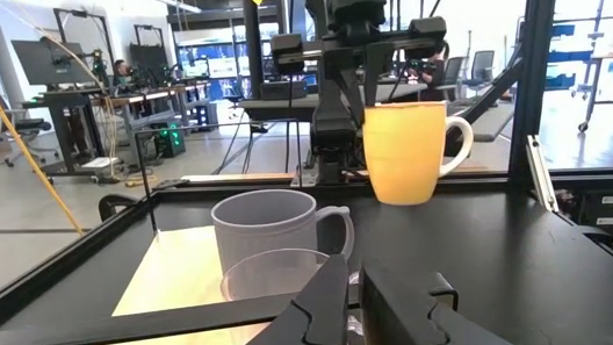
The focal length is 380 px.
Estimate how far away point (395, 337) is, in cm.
7.3
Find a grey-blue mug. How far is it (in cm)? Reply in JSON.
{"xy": [258, 215], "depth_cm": 34.2}
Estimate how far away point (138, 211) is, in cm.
70.0
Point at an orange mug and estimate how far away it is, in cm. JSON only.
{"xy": [404, 128], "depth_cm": 36.2}
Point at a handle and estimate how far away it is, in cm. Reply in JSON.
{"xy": [330, 210], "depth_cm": 33.1}
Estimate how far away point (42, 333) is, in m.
0.109
